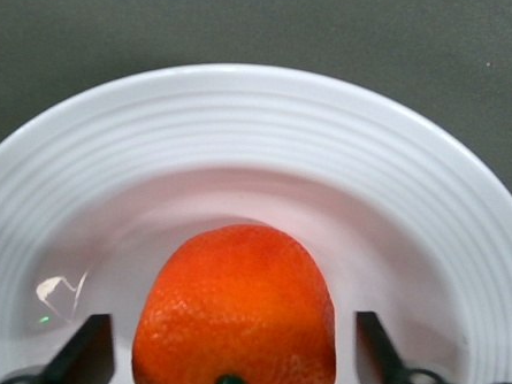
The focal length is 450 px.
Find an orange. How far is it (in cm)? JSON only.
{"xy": [232, 346], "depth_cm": 12.2}
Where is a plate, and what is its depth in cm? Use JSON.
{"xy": [59, 231], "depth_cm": 14.9}
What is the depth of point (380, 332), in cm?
13.4
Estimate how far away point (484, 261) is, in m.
0.141
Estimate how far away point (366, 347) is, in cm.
13.4
